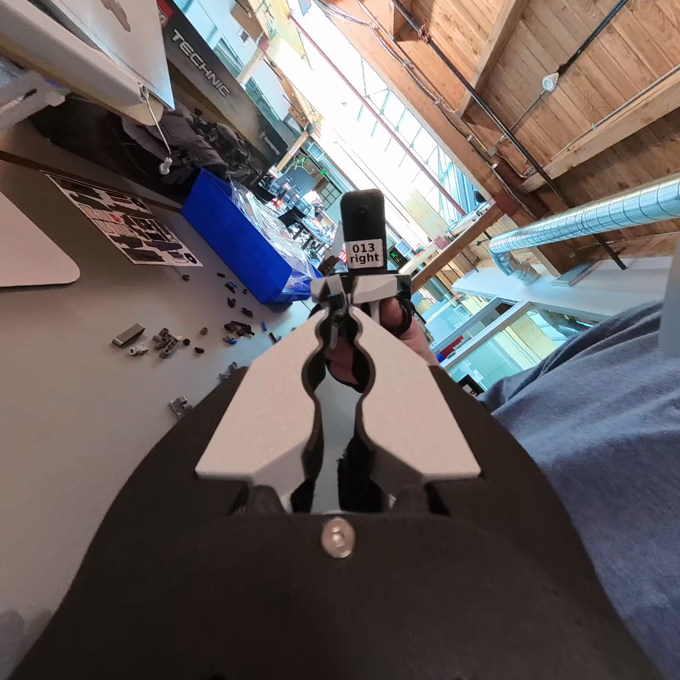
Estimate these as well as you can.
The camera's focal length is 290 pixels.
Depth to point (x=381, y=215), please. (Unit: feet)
I'd say 0.9 ft.
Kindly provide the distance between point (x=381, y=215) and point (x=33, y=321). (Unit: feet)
Straight line: 1.0 ft.
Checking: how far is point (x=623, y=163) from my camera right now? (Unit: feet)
8.7 ft, roughly.
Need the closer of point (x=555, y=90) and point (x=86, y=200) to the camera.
Point (x=86, y=200).
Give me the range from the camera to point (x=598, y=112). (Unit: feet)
8.2 ft from the camera.
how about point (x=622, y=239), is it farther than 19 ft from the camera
no
